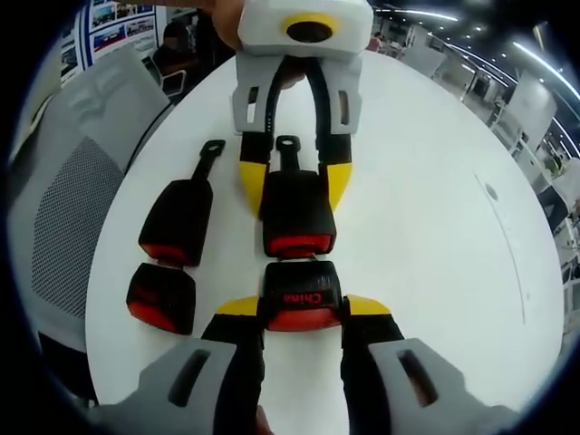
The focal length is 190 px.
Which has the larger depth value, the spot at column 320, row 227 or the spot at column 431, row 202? The spot at column 431, row 202
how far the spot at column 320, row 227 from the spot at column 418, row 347 Approximately 9.9 centimeters
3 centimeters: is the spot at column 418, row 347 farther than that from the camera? Yes
